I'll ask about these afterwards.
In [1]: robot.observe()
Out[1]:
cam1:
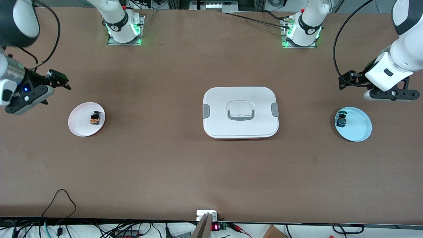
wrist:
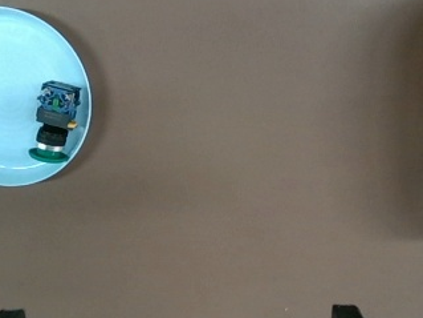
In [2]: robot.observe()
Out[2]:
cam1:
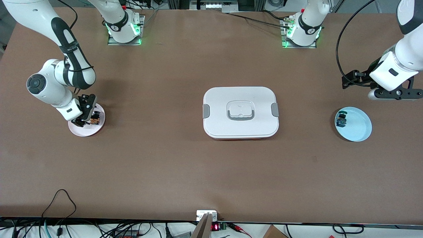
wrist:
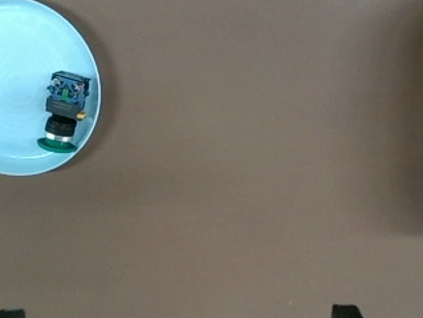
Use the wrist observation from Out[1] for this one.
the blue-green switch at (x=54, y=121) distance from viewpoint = 507mm.
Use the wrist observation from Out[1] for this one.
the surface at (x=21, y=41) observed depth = 515mm.
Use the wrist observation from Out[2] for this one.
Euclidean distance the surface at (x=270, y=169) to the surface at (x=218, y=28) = 156mm.
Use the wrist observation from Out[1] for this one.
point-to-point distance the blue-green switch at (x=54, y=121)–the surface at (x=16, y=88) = 65mm.
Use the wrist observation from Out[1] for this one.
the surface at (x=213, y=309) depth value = 593mm.
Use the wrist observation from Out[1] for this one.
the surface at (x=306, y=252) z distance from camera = 567mm.
